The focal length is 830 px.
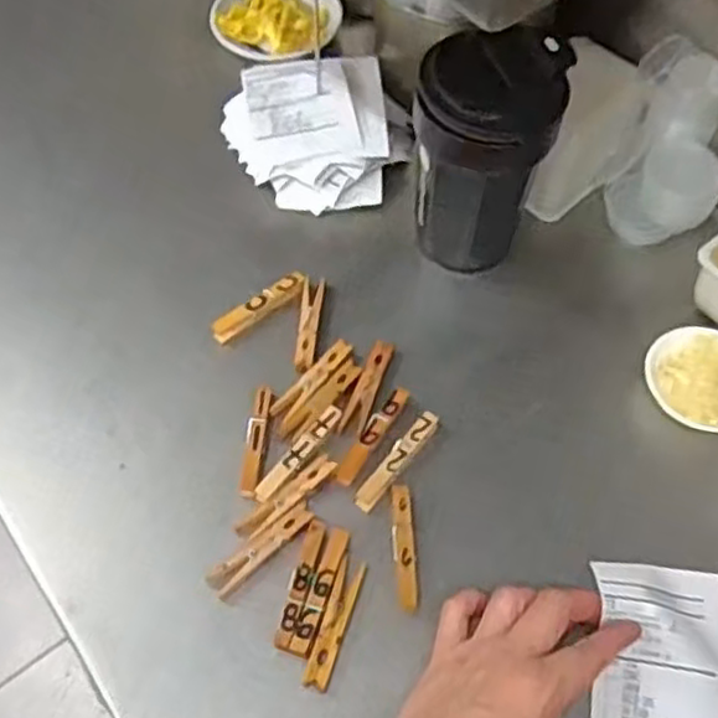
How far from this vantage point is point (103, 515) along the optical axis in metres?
0.502

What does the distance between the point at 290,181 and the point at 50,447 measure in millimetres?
256

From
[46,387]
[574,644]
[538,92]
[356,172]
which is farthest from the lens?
[356,172]

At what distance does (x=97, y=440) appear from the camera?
529 millimetres

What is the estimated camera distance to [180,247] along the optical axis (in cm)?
60.6

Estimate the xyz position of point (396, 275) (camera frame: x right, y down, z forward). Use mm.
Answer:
(27, -60, 601)

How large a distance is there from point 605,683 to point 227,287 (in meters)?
0.349

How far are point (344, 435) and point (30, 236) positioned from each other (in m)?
0.285

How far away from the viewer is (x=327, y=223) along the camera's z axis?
0.618 meters

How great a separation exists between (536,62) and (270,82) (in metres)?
0.233

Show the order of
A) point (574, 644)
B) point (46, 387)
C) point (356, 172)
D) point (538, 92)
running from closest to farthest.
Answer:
point (574, 644), point (538, 92), point (46, 387), point (356, 172)

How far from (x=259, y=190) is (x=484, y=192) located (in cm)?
18.7

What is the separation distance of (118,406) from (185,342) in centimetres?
6.2

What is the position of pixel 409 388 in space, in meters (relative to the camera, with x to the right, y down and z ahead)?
(0.033, 0.019, 0.538)

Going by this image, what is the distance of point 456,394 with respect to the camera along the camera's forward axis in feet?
1.762

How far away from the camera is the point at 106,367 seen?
560 millimetres

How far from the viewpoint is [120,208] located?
615mm

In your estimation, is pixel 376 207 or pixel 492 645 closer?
pixel 492 645

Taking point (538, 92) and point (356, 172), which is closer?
point (538, 92)

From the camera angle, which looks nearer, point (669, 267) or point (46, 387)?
point (46, 387)

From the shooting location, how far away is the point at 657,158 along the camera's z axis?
1.883ft

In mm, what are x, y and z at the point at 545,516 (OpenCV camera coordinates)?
(111, 94, 498)

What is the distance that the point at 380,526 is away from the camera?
1.613 ft
